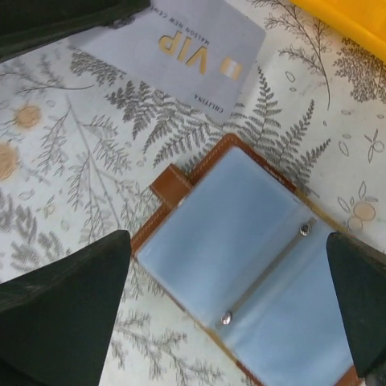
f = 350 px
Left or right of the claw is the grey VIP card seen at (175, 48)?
left
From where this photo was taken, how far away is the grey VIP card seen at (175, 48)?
17 centimeters
